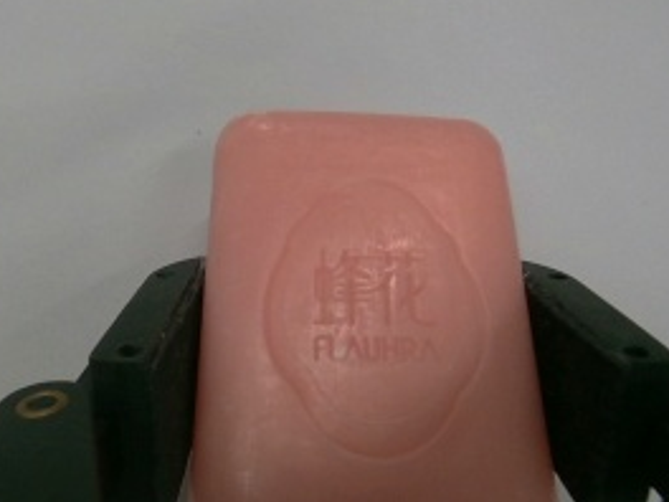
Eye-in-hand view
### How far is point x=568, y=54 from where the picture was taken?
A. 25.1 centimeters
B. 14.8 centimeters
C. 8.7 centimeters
B

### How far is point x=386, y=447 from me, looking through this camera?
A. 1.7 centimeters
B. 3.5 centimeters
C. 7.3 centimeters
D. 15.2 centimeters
C

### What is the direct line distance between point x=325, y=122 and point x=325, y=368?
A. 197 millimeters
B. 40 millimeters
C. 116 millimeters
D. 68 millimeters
B

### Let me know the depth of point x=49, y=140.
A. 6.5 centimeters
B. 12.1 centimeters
B

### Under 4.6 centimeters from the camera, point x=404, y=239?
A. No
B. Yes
A

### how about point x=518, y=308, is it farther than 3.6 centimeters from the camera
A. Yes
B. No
A

